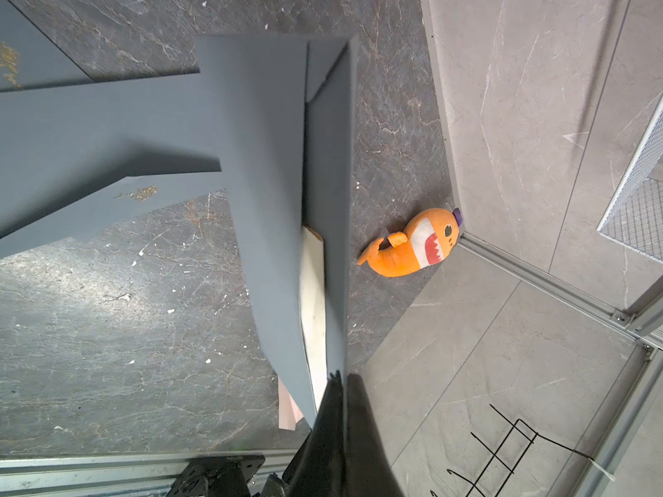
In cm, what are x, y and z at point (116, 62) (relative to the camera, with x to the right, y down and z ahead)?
(-17.2, -14.0, 22.5)

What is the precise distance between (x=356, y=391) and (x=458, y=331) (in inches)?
32.17

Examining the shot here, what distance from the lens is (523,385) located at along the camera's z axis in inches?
26.35

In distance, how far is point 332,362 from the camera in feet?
0.33

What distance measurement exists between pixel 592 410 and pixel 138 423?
86.3 cm

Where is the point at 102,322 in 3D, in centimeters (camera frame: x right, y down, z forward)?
(-24.3, 7.3, 31.1)

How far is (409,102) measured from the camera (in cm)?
44.2

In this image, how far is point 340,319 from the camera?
0.09 meters

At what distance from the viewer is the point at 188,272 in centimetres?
34.4

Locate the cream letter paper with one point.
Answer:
(313, 301)

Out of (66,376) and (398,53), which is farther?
(398,53)

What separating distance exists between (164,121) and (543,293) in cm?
90.3

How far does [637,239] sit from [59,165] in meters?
0.60

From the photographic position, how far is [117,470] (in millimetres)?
416

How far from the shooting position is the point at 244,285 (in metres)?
0.41

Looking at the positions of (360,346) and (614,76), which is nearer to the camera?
(614,76)

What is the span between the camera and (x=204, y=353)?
0.42 meters

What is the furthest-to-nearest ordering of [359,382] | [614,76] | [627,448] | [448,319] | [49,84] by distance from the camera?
[448,319], [627,448], [614,76], [49,84], [359,382]
